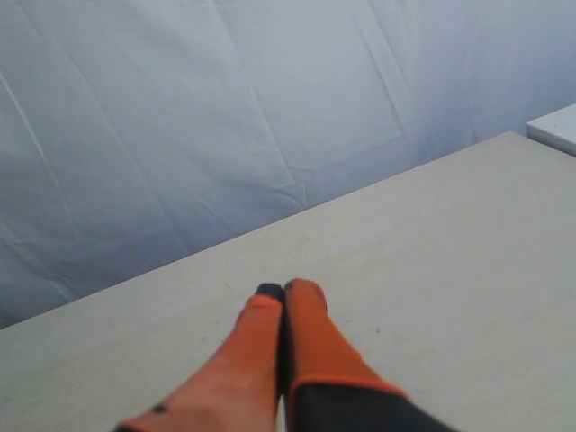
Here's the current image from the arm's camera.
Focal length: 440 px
estimated depth of point (29, 226): 85.9cm
estimated depth of point (573, 240): 46.9cm
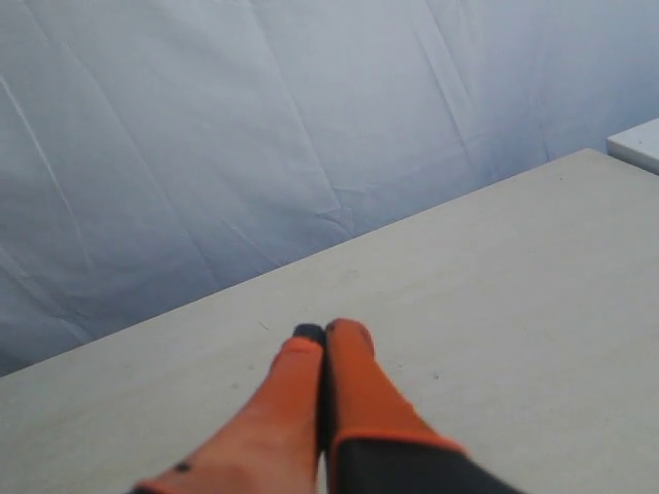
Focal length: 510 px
estimated depth of point (545, 293): 49.8cm
estimated depth of point (528, 152): 91.0cm
